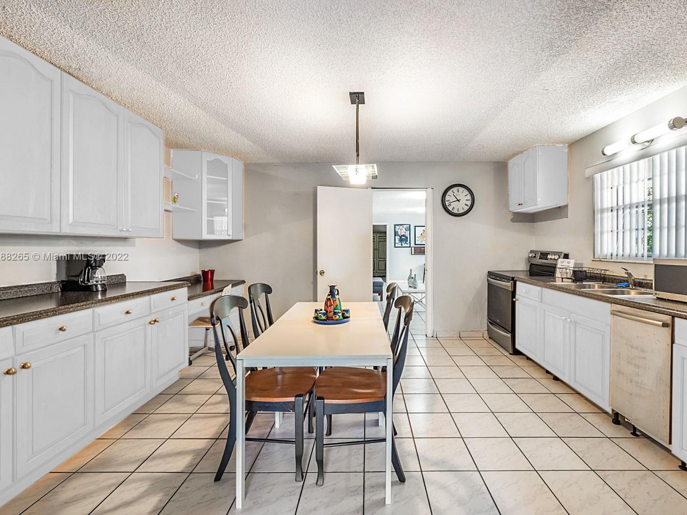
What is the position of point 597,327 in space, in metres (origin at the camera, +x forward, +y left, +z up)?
(2.58, -1.78, -0.49)

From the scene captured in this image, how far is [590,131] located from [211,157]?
3993 mm

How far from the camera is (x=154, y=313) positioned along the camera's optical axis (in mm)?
2863

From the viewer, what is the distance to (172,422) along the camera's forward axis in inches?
105

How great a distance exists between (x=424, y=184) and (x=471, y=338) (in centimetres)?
211

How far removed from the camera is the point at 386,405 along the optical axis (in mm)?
1858

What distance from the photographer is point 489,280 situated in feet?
15.8

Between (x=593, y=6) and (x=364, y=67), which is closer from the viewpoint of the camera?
(x=593, y=6)

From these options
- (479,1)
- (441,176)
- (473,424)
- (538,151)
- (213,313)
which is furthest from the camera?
(441,176)

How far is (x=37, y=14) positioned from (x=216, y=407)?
8.41ft

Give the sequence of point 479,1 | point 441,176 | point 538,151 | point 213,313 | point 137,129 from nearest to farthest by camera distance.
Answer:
point 479,1
point 213,313
point 137,129
point 538,151
point 441,176

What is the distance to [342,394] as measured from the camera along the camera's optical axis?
199cm

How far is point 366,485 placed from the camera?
1927 millimetres

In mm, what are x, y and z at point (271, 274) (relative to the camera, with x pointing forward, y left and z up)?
(5046, 948, -223)

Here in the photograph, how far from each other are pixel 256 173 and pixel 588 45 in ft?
12.8

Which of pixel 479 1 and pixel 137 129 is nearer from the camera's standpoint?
pixel 479 1

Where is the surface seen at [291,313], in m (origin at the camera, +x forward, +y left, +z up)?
(2.86, 0.39, -0.42)

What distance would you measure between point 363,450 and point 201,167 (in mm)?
3461

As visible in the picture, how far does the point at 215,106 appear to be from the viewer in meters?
3.05

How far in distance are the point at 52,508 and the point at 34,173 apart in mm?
1706

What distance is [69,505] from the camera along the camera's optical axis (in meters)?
1.85

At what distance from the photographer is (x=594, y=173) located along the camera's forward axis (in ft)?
11.7

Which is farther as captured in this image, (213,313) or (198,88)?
(198,88)
